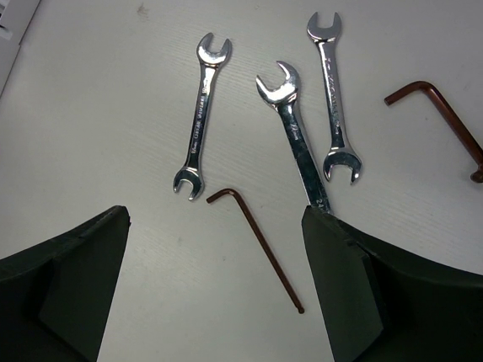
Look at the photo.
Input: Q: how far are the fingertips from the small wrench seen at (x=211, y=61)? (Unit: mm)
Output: 251 mm in a straight line.
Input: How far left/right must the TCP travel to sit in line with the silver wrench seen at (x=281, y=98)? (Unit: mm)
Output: Close to 66 mm right.
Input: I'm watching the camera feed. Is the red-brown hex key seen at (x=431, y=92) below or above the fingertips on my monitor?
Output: The red-brown hex key seen at (x=431, y=92) appears above the fingertips in the image.
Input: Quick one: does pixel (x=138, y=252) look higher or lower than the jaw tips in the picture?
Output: Pixel (x=138, y=252) is lower in the picture.
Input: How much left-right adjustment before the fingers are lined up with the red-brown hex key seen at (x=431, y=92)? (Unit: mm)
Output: Looks like 192 mm right.
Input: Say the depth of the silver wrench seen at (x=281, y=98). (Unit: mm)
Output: Roughly 333 mm from the viewpoint.
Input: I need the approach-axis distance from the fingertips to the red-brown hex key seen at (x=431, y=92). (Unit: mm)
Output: 161 mm forward.
